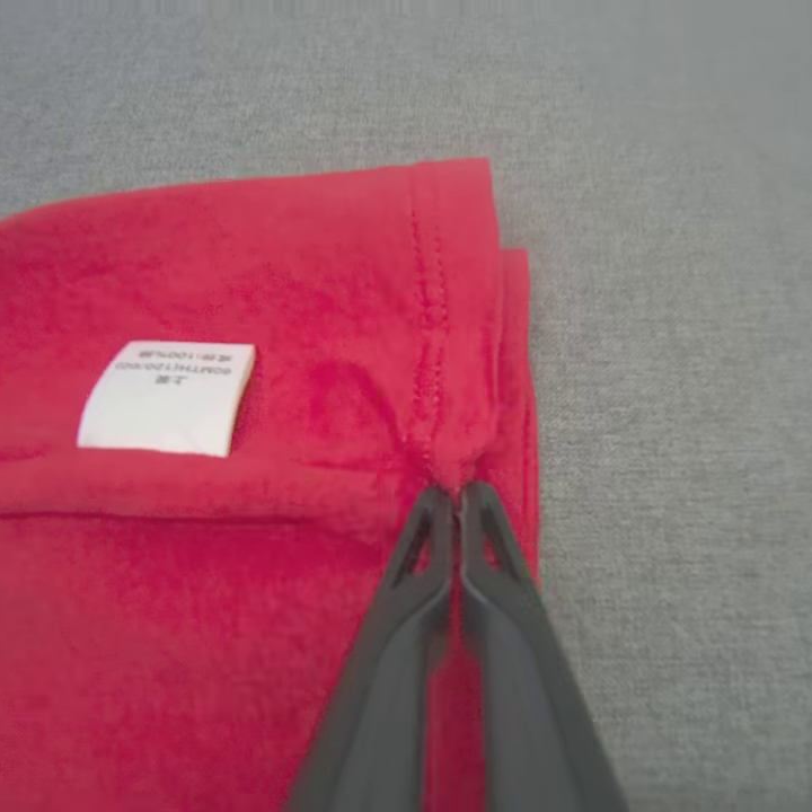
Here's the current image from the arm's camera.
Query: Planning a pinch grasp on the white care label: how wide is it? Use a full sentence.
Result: Measured across, the white care label comes to 29 mm.
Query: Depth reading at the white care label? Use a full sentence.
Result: The distance from the camera to the white care label is 104 mm.
